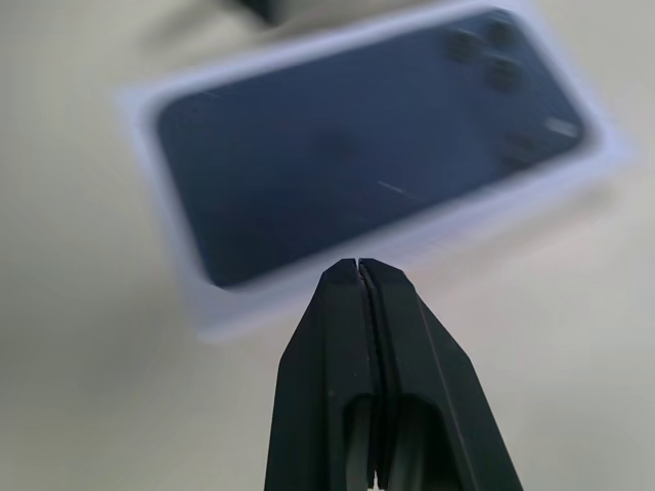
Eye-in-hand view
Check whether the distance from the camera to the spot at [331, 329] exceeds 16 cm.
no

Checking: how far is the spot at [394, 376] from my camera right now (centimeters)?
around 6.0 cm

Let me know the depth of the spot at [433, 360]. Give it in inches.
around 2.5 in

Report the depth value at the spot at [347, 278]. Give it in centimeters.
around 8.1 cm

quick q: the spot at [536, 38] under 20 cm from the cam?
yes

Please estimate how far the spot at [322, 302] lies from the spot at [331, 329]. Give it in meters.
around 0.007 m

